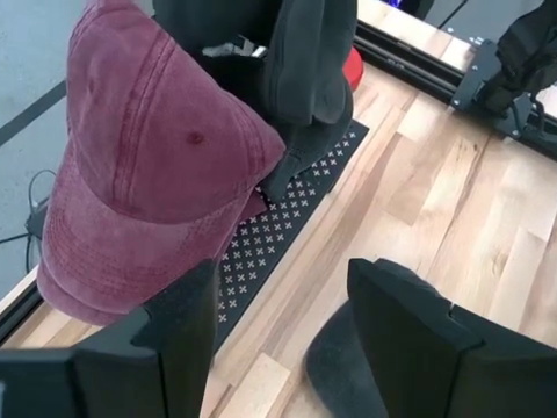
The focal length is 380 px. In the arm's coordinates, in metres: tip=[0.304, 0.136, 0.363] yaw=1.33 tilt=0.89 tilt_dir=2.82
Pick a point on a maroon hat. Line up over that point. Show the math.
Maroon hat: pixel (173, 150)
Spot straight below the gripper: (233, 396)
Offset right in the picture ≈ -0.048 m
Offset up in the picture ≈ 0.094 m
Picture right, in the arm's axes = (cos(yaw), sin(yaw)) = (cos(1.33), sin(1.33)) = (0.238, 0.971)
Picture up, in the arm's axes = (-sin(yaw), cos(yaw)) = (-0.971, 0.238)
Move = offset right × picture right + offset up × picture up = -0.048 × (0.238, 0.971) + 0.094 × (-0.971, 0.238) = (-0.103, -0.024) m
Goal = tip + move = (0.304, 0.136) + (-0.103, -0.024) = (0.201, 0.112) m
Distance to move = √((-0.103)² + (-0.024)²) = 0.106 m
Lined up already (within 0.02 m)? 0.106 ≥ 0.02, so no
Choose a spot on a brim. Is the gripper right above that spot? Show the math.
Brim: pixel (116, 256)
Spot straight below the gripper: (233, 396)
Offset right in the picture ≈ -0.092 m
Offset up in the picture ≈ 0.068 m
Picture right, in the arm's axes = (cos(yaw), sin(yaw)) = (cos(1.33), sin(1.33)) = (0.238, 0.971)
Picture up, in the arm's axes = (-sin(yaw), cos(yaw)) = (-0.971, 0.238)
Move = offset right × picture right + offset up × picture up = -0.092 × (0.238, 0.971) + 0.068 × (-0.971, 0.238) = (-0.088, -0.073) m
Goal = tip + move = (0.304, 0.136) + (-0.088, -0.073) = (0.216, 0.063) m
Distance to move = √((-0.088)² + (-0.073)²) = 0.114 m
Lined up (within 0.02 m)? 0.114 ≥ 0.02, so no
